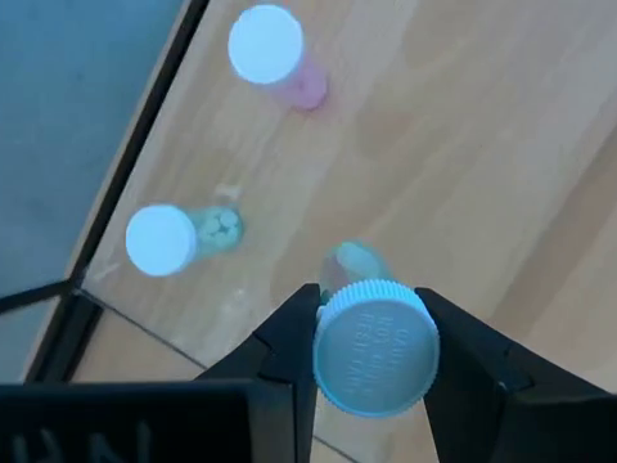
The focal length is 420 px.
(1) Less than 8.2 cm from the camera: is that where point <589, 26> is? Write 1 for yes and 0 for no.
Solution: 0
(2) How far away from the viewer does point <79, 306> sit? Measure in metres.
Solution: 0.274 m
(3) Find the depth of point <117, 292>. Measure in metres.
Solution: 0.234 m
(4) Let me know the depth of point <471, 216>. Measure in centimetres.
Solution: 18.9 cm
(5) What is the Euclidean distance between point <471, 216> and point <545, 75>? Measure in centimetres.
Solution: 6.9 cm
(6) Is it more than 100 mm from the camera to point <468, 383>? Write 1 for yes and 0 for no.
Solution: 0
